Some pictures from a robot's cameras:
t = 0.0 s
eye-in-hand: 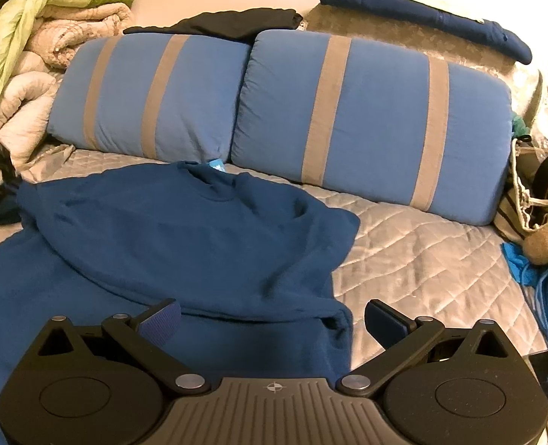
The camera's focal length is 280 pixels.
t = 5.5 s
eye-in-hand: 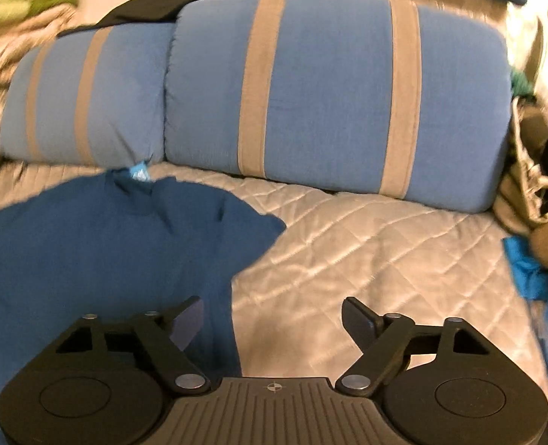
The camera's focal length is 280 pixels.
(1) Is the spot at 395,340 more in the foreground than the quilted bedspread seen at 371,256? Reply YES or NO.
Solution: YES
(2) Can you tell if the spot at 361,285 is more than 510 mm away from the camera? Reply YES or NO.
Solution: NO
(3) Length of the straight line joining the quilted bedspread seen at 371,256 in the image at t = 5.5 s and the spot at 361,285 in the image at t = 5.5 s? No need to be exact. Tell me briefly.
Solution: Best guess: 40 mm.
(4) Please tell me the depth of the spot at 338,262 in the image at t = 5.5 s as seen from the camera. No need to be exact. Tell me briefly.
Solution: 293 mm from the camera.
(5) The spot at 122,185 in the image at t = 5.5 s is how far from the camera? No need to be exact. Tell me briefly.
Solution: 397 mm or so.
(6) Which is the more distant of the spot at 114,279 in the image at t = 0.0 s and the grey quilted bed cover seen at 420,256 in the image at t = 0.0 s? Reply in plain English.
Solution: Looks like the grey quilted bed cover seen at 420,256 in the image at t = 0.0 s.
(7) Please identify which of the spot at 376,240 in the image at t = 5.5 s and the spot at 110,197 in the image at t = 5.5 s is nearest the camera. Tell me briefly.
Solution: the spot at 376,240 in the image at t = 5.5 s
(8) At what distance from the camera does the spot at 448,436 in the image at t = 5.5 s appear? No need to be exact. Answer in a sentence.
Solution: The camera is 34 mm from the spot at 448,436 in the image at t = 5.5 s.
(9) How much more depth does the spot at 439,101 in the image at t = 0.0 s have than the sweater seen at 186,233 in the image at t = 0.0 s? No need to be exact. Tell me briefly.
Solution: I'd say 68 mm.
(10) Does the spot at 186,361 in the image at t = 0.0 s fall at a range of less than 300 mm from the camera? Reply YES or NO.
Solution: YES
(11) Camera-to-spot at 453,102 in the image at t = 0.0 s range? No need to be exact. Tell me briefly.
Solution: 418 mm or so.
